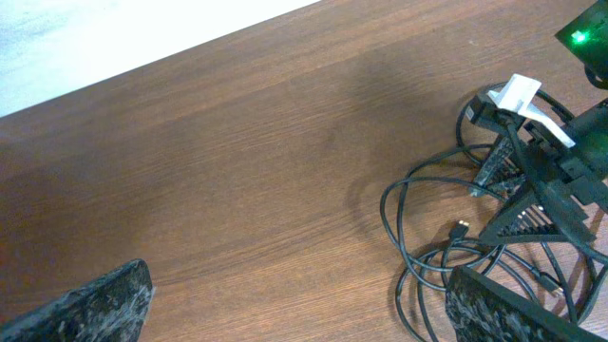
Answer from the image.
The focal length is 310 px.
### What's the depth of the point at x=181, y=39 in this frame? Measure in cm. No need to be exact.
About 57 centimeters.

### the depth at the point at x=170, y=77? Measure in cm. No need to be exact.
About 57 centimeters.

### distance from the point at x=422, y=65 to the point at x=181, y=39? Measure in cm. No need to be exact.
About 43 centimeters.

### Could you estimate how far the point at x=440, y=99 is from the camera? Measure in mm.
About 452 millimeters.

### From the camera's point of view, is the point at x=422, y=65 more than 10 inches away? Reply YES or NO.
YES.

